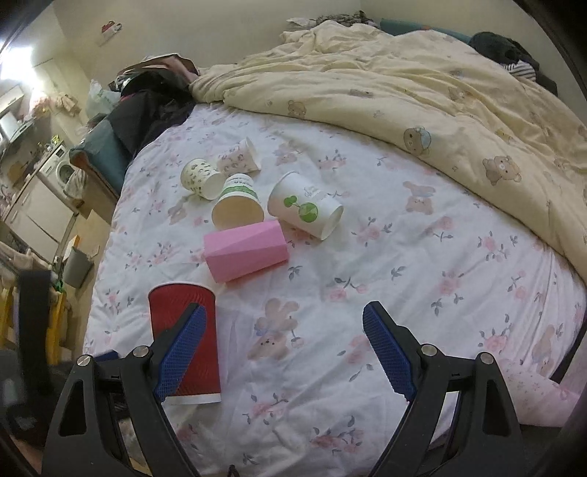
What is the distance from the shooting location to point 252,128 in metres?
0.524

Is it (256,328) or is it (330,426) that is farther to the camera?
(256,328)

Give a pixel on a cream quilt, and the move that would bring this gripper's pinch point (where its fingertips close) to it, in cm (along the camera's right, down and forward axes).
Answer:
[422, 95], offset (30.6, -36.7, 22.2)

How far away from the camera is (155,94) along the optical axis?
0.776 metres

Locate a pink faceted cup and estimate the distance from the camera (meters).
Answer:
[245,251], 0.256 meters

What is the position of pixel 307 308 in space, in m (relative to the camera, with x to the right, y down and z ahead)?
(0.027, 0.072, 0.247)

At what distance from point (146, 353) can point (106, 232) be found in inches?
70.88

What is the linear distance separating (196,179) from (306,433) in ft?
1.328

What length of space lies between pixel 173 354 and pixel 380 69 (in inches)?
30.38

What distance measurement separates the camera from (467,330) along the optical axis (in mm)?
163

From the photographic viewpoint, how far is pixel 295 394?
0.630 feet

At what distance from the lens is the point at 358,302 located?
235 millimetres

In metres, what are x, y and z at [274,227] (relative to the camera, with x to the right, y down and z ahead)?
(-0.011, -0.020, 0.267)

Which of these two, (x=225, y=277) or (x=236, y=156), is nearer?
(x=225, y=277)

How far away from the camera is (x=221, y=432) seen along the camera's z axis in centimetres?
17.0

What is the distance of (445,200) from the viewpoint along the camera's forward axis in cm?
26.0

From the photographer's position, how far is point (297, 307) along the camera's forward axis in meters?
0.251

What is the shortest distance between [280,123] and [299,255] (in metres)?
0.375

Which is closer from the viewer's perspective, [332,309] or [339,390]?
[339,390]
